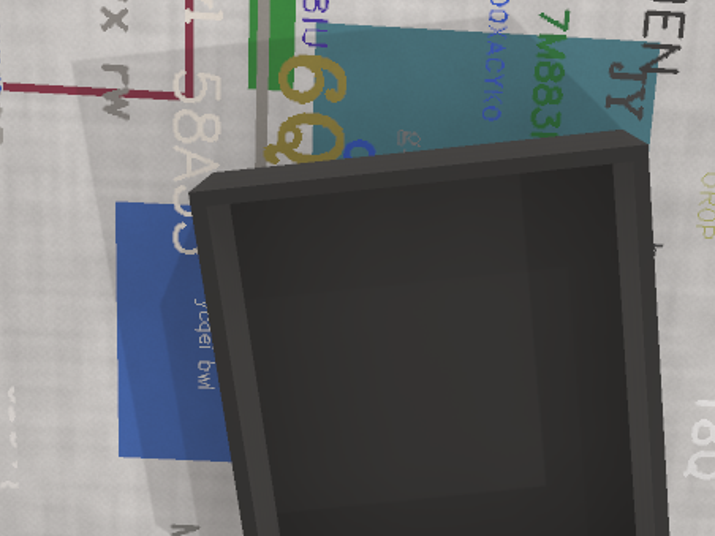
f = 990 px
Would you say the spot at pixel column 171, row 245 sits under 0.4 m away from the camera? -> Yep.
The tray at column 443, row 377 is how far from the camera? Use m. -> About 0.288 m.
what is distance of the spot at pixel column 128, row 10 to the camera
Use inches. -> About 10.6 in.
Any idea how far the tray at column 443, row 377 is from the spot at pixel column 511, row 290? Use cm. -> About 3.3 cm.
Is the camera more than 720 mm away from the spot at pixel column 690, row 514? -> Nope.
